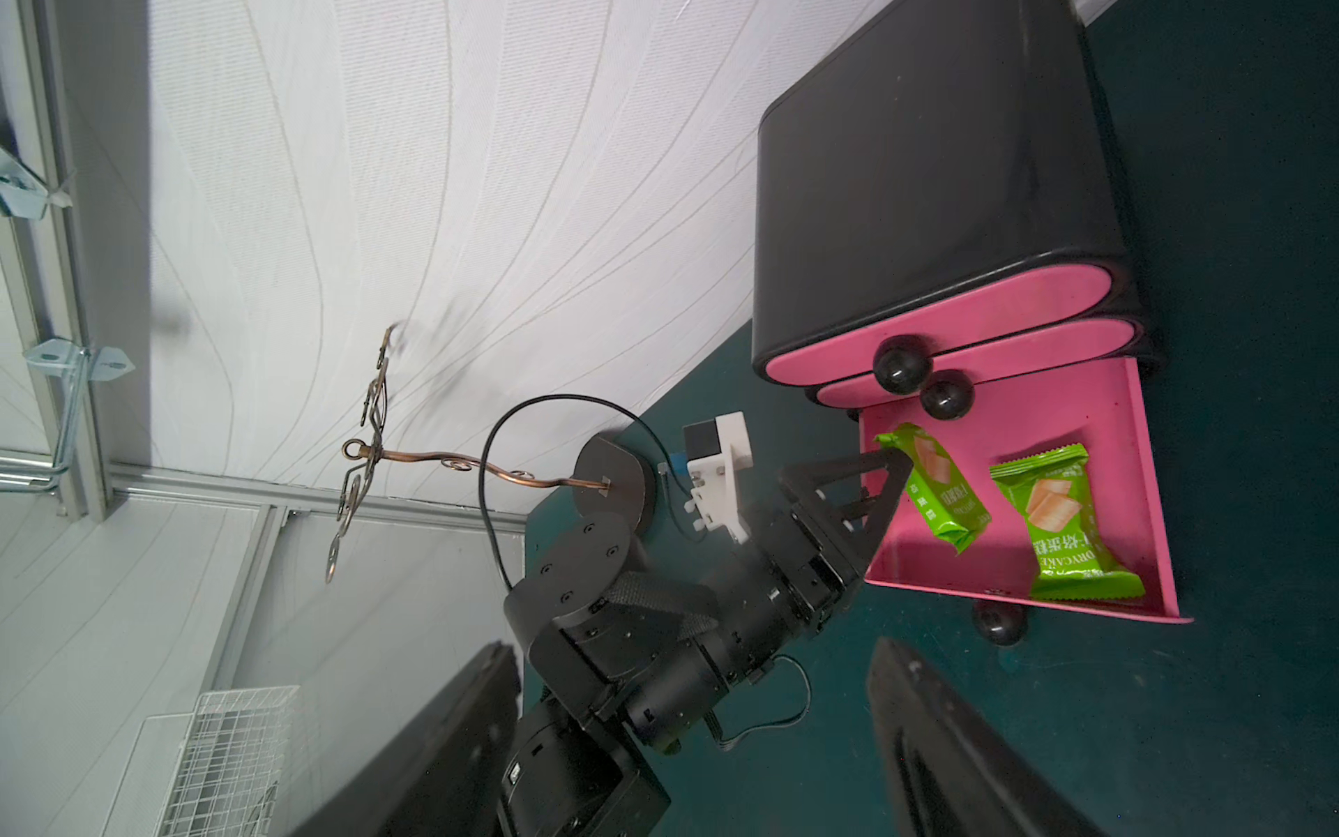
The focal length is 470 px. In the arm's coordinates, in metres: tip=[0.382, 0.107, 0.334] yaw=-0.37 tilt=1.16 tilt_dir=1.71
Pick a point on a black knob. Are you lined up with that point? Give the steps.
Black knob: pixel (904, 361)
Going straight down, the gripper lands at: (1076, 667)
Offset right in the picture ≈ -0.002 m
Offset up in the picture ≈ 0.138 m
Picture right, in the arm's axes = (cos(yaw), sin(yaw)) = (cos(-0.37), sin(-0.37)) = (0.932, -0.362)
Picture up, in the arm's axes = (-sin(yaw), cos(yaw)) = (0.362, 0.932)
Move = offset right × picture right + offset up × picture up = -0.002 × (0.932, -0.362) + 0.138 × (0.362, 0.932) = (0.048, 0.129) m
New position = tip + move = (0.382, 0.107) + (0.048, 0.129) = (0.430, 0.236) m
Length of the move = √(0.048² + 0.129²) = 0.138 m
Lined up (within 0.02 m)? 0.138 ≥ 0.02, so no
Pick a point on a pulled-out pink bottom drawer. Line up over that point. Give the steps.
Pulled-out pink bottom drawer: pixel (1081, 402)
Going straight down, the gripper lands at: (1076, 667)
Offset right in the picture ≈ 0.049 m
Offset up in the picture ≈ 0.147 m
Picture right, in the arm's axes = (cos(yaw), sin(yaw)) = (cos(-0.37), sin(-0.37)) = (0.932, -0.362)
Picture up, in the arm's axes = (-sin(yaw), cos(yaw)) = (0.362, 0.932)
Move = offset right × picture right + offset up × picture up = 0.049 × (0.932, -0.362) + 0.147 × (0.362, 0.932) = (0.099, 0.119) m
New position = tip + move = (0.382, 0.107) + (0.099, 0.119) = (0.481, 0.226) m
Length of the move = √(0.099² + 0.119²) = 0.155 m
Lined up to begin with (within 0.02 m)? 0.155 ≥ 0.02, so no
